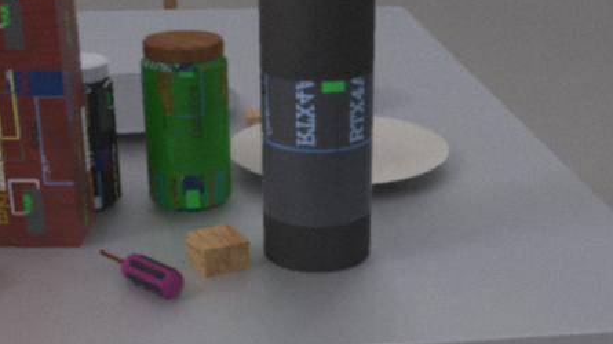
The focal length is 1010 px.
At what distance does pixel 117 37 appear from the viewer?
1.577m

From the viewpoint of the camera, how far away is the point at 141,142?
1101 millimetres

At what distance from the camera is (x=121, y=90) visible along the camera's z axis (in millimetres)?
1273

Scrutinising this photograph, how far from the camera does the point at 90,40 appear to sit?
61.37 inches

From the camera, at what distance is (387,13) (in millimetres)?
1765

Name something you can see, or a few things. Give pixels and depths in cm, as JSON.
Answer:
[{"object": "block", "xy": [218, 251], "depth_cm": 78.6}, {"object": "jar", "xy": [186, 120], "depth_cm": 87.9}, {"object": "bottle", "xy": [317, 83], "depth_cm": 74.1}, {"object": "screwdriver", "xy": [150, 274], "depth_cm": 75.3}]

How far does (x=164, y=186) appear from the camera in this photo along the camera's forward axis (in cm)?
90.5

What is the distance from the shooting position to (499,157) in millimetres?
1053

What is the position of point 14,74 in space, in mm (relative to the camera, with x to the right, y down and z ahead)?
(-225, -74, 793)

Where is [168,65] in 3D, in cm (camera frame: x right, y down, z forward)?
(-11.6, -9.0, 86.8)

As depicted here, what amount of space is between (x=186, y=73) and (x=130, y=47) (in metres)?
0.679

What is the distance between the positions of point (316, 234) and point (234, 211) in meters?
0.152

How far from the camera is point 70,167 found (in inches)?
32.18
